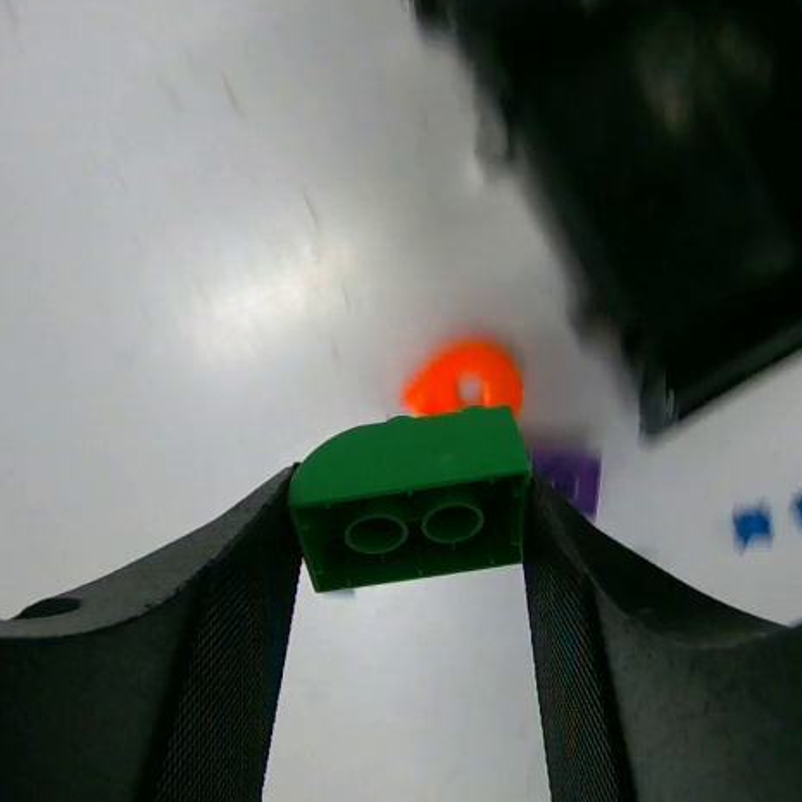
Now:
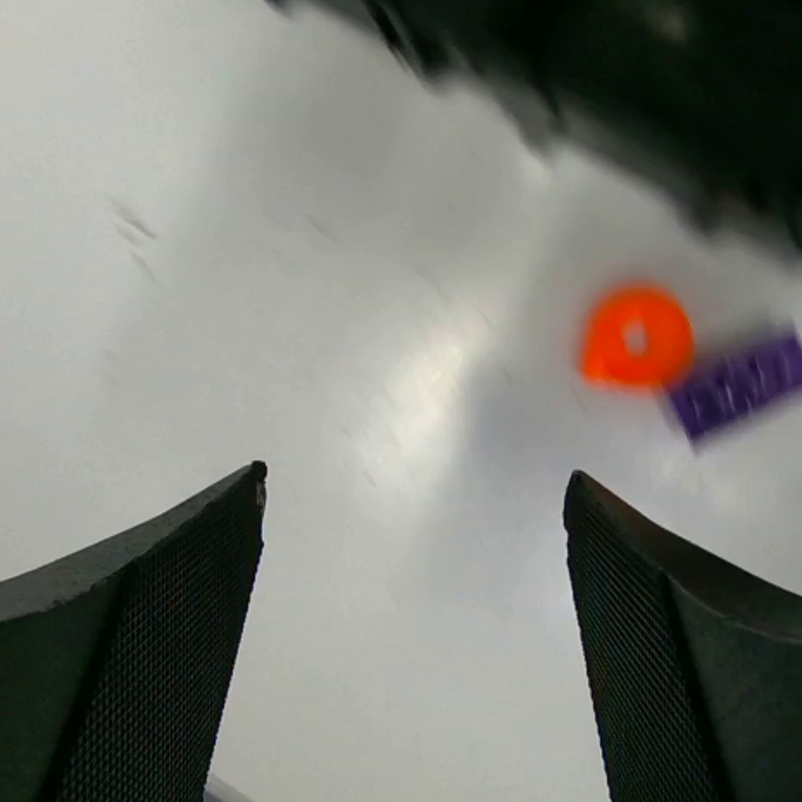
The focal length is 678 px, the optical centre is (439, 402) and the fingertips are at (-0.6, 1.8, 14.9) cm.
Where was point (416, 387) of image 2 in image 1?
[242, 311]
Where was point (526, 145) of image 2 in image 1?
[476, 151]
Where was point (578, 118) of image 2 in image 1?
[532, 162]
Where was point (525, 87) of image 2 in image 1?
[496, 106]
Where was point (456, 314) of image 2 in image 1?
[319, 268]
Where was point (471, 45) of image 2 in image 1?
[469, 26]
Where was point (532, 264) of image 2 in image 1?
[417, 266]
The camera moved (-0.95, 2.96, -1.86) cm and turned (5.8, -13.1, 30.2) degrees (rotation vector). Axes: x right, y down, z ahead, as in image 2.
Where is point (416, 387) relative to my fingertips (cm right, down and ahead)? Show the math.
Same point in image 1: (242, 311)
Lens distortion: small
Corrected for the turn = (242, 311) rotated by (-5.8, 13.1, -30.2) degrees = (395, 447)
Shift in y = 447 - 387 = 60 px
Pixels from centre = 447 - 402 = 45 px
Depth = (focal length * move down - pixels from centre * move ahead) / shift = (678 * 2.96 - 45 * (-1.86)) / 60 = (2006.88 - (-83.7)) / 60 = 2090.58 / 60 = 34.8 cm
Right of the camera = (x - centre x) * depth / focal length = (416 - 439) * 34.8 / 678 = -1.2 cm
Down from the camera = (y - centre y) * depth / focal length = (387 - 402) * 34.8 / 678 = -0.8 cm
Offset = (right, down, depth) - fingertips = (-1.2, -0.8, 34.8) - (-0.6, 1.8, 14.9) = (-0.6, -2.6, 19.9) cm
If I closed now, would that point be between the fingertips? no
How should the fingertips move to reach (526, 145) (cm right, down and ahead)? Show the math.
Same point in image 1: (476, 151)
Lens distortion: small
Corrected for the turn = (476, 151) rotated by (-5.8, 13.1, -30.2) degrees = (511, 196)
Shift in y = 196 - 145 = 51 px
Pixels from centre = 196 - 402 = -206 px
Depth = (focal length * move down - pixels from centre * move ahead) / shift = (678 * 2.96 - (-206) * (-1.86)) / 51 = (2006.88 - 383.16) / 51 = 1623.72 / 51 = 31.8 cm
Right of the camera = (x - centre x) * depth / focal length = (526 - 439) * 31.8 / 678 = 4.1 cm
Down from the camera = (y - centre y) * depth / focal length = (145 - 402) * 31.8 / 678 = -12.1 cm
Offset = (right, down, depth) - fingertips = (4.1, -12.1, 31.8) - (-0.6, 1.8, 14.9) = (4.7, -13.9, 16.9) cm
If I closed now, would that point be between the fingertips? no
